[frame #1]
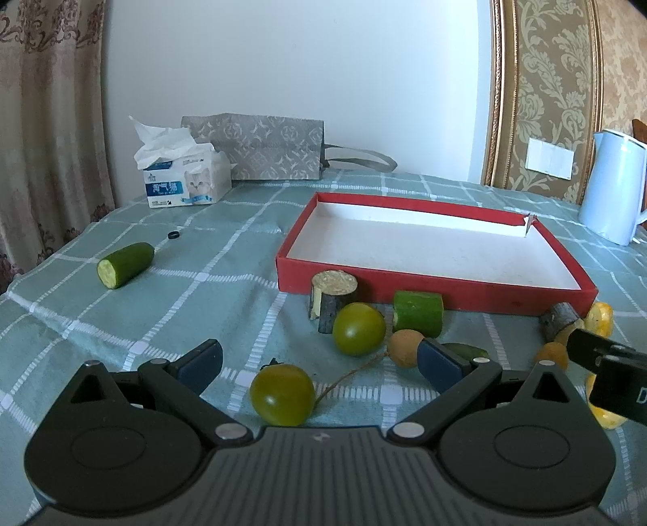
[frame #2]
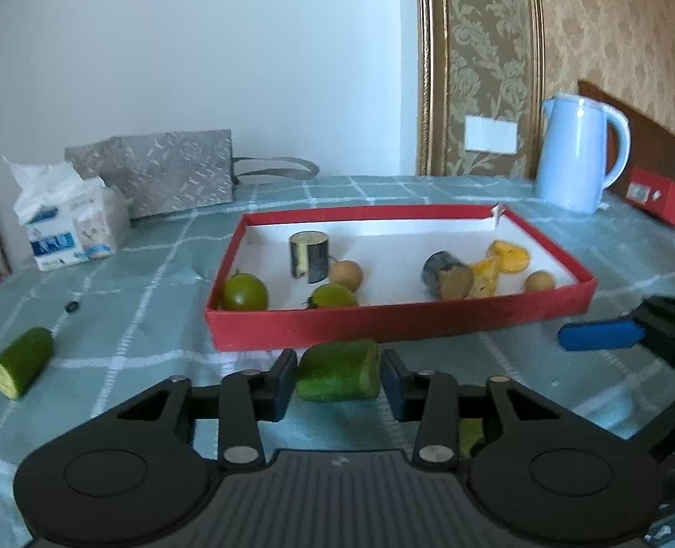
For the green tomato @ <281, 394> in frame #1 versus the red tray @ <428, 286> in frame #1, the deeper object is the red tray.
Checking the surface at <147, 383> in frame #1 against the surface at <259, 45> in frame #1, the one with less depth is the surface at <147, 383> in frame #1.
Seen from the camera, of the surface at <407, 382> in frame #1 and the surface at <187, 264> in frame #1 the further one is the surface at <187, 264> in frame #1.
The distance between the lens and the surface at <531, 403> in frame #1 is 0.061 m.
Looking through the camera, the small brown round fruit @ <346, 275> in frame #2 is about 0.263 m away.
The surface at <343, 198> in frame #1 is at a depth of 0.402 m.
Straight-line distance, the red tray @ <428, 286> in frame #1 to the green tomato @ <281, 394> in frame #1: 0.148 m.
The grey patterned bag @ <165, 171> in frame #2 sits 0.446 m from the camera.
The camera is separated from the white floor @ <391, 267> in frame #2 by 0.314 m.
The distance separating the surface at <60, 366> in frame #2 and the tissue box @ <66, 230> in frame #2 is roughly 0.216 m.
